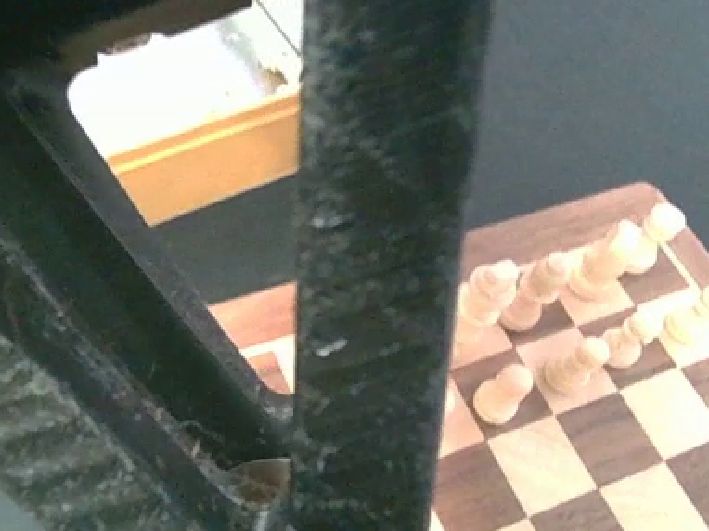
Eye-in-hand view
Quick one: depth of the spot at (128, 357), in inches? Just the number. 3.0
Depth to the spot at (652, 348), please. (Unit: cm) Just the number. 31.1
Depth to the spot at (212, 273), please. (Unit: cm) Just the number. 31.4
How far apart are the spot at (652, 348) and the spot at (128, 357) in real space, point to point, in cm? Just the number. 27.6
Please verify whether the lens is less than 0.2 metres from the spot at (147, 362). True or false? true
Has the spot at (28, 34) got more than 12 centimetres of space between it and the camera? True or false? false
